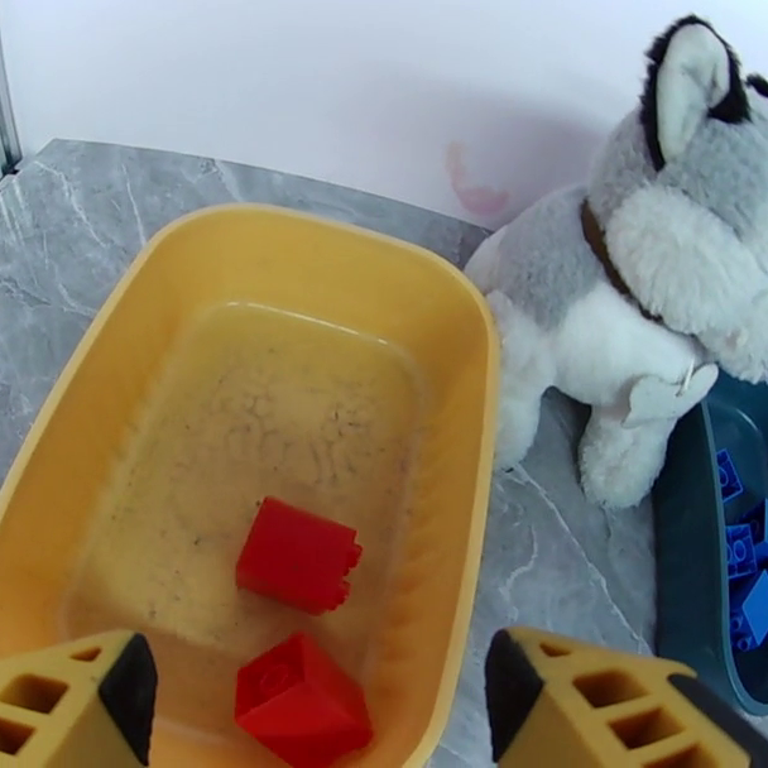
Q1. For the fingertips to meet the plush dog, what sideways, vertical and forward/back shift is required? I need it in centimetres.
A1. Right: 11.2 centimeters, then up: 5.0 centimeters, then forward: 9.7 centimeters

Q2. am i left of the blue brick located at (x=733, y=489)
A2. Yep

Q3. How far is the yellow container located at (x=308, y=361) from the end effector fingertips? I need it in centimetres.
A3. Around 19.9 centimeters

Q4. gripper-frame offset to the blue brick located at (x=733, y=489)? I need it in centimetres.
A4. Right: 25.6 centimeters, then down: 8.4 centimeters, then forward: 13.6 centimeters

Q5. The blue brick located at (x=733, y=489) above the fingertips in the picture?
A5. Yep

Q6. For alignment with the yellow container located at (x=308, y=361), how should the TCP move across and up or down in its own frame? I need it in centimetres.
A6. Left: 0.9 centimeters, then down: 2.8 centimeters

